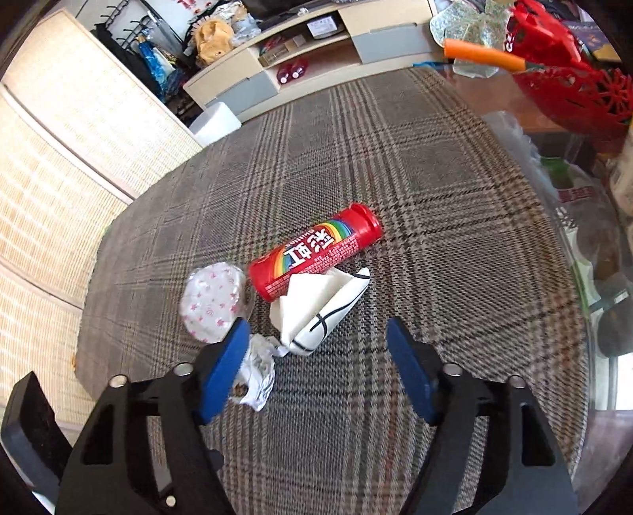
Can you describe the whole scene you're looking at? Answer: Your two gripper jaws, with blue pads, reach over a surface covered in dark plaid fabric, where a red tube with a rainbow design lies beside some crumpled white material and a bundle with a pink pattern. A beige woven panel stands on the left, and a low cabinet with pale and grey fronts is at the back. On the right there's a red openwork basket and some clear plastic or glass items.
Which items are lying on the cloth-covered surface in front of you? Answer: A candy tube, a crumpled wrapper or tissue, and a small patterned bundle
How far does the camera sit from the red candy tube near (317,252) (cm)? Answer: 15.1 cm
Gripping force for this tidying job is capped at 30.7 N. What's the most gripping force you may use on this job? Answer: 30.7 N
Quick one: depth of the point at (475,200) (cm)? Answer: 15.3 cm
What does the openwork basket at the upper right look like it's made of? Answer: It looks like it's made of plastic.
